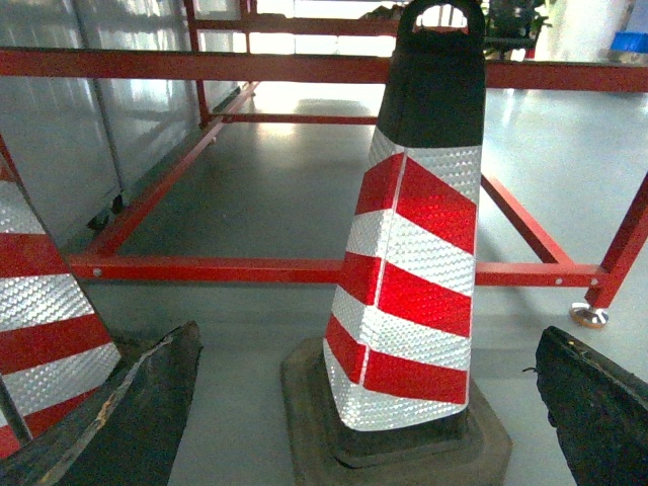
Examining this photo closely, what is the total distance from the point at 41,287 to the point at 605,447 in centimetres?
60.5

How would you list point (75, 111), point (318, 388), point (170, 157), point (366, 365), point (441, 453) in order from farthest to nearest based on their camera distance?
point (170, 157)
point (75, 111)
point (318, 388)
point (441, 453)
point (366, 365)

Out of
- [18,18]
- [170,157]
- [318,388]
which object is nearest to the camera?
[318,388]

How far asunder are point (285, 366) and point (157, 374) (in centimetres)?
75.4

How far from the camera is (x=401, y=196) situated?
46.4 cm

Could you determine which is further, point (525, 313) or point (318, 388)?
point (525, 313)

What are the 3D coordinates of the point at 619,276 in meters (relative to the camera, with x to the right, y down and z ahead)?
(0.644, 0.054, 0.913)

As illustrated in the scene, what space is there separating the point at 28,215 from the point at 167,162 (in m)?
1.275

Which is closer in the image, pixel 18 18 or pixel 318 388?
pixel 318 388

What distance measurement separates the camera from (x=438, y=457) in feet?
2.114

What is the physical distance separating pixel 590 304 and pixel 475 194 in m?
0.690

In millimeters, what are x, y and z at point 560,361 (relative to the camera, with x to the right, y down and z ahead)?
(50, 24, 90)

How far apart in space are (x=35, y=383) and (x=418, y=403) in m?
0.512

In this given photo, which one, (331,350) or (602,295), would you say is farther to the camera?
(602,295)

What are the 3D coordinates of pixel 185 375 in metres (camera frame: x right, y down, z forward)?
(-0.033, 0.028, 0.093)

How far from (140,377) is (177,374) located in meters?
0.013

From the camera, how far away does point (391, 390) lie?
1.906 ft

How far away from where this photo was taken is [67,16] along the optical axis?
1.007 metres

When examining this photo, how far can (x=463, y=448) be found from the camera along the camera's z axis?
2.157 feet

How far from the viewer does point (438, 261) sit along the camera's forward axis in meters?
0.509

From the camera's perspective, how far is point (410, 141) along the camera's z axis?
44.3 cm

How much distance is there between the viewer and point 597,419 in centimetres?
7.9

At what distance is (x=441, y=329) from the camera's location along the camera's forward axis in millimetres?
556
